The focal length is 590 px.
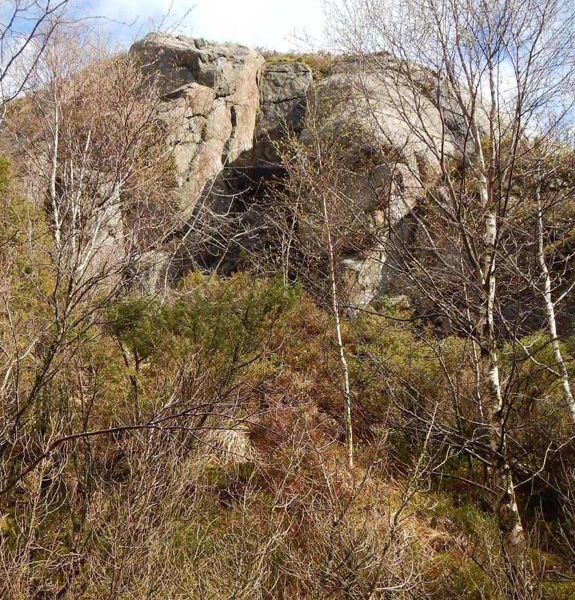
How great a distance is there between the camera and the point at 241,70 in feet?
70.0

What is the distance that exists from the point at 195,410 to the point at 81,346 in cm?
193

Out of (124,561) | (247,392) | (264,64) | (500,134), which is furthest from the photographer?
(264,64)

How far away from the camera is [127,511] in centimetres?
427

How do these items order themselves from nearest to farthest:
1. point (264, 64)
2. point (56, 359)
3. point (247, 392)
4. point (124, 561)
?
point (124, 561) < point (56, 359) < point (247, 392) < point (264, 64)

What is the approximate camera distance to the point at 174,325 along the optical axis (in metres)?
9.02

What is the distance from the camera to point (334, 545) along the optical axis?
4.41 metres

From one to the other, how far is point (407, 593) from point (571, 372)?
6.20m

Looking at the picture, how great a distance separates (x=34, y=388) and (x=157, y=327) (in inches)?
173

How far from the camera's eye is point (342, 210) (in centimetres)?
992

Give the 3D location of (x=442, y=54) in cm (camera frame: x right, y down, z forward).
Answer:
(139, -219, 555)

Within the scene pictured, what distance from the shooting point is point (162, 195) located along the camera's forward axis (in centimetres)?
1025

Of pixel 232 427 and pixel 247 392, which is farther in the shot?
pixel 247 392

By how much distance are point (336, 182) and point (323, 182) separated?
457 mm

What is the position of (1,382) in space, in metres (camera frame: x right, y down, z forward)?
(-2.35, 0.68, 4.79)

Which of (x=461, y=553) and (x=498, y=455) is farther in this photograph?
(x=461, y=553)

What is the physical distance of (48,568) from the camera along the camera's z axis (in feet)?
13.8

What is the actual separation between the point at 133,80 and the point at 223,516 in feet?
24.2

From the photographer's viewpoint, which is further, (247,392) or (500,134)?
(247,392)

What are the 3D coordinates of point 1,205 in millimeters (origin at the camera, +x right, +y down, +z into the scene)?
(-4604, -1497, 9713)

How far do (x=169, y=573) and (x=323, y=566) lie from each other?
125 cm

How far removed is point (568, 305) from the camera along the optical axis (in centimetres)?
1267

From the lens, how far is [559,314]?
8.50 meters
